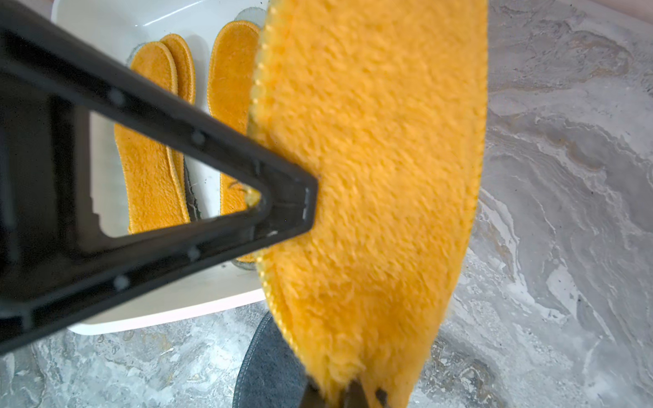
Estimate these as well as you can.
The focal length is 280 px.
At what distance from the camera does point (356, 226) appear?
From the lens, point (356, 226) is about 8.0 cm away.
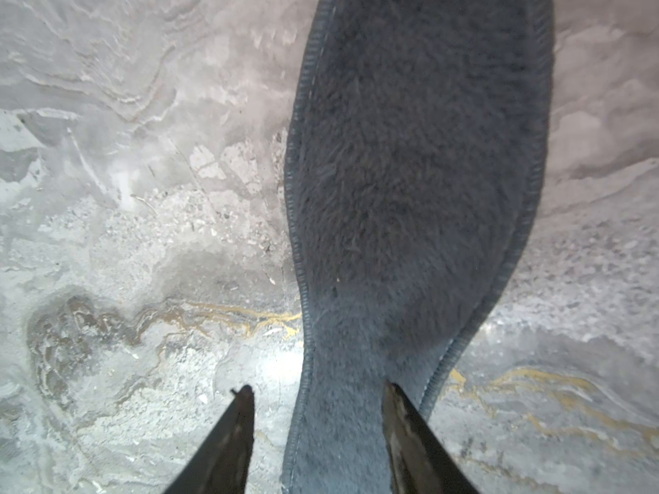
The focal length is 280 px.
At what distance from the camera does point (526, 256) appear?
From the lens, point (526, 256) is about 10.0 cm away.
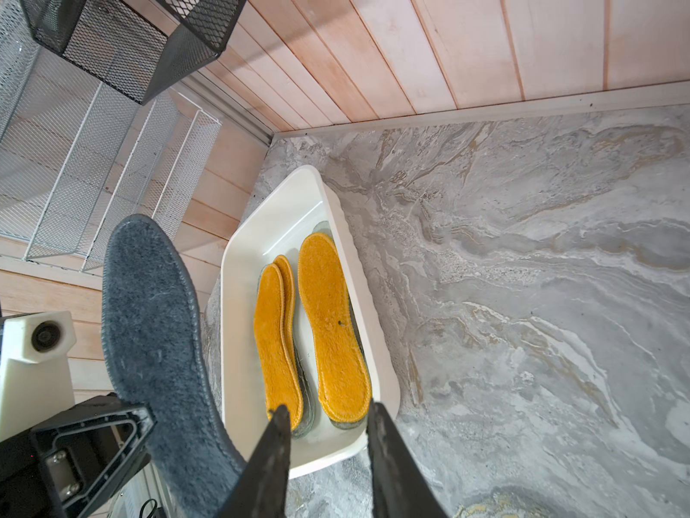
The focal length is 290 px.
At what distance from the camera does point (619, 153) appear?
From the lens, point (619, 153) is about 25.3 cm away.
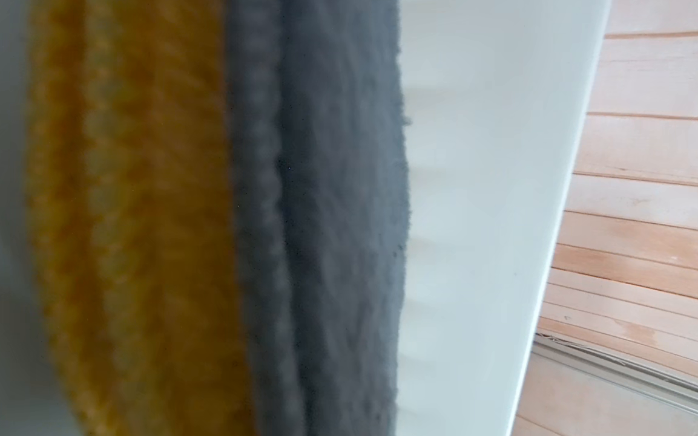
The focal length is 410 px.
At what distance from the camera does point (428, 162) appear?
From the lens, point (428, 162) is about 12.6 cm away.
